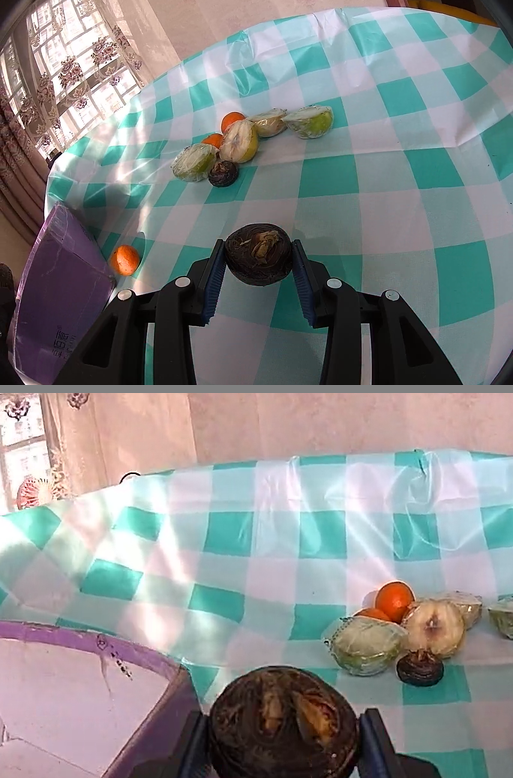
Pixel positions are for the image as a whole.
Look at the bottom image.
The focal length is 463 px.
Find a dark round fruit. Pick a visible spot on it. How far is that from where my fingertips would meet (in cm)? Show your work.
Where the fingertips would meet: pixel (286, 728), depth: about 13.1 cm
Dark round fruit: pixel (282, 744), depth: about 10.2 cm
Forward = object depth - fingertip depth = 10.2 - 13.1 = -2.9 cm
Right of the fingertips: about -0.1 cm
Down from the fingertips: about -0.4 cm
Straight-line distance = sqrt(forward^2 + right^2 + down^2) = sqrt((-2.9)^2 + (-0.1)^2 + (-0.4)^2) = 2.9 cm
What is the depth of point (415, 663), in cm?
37.4
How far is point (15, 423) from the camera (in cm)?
100.5
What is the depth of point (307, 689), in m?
0.115
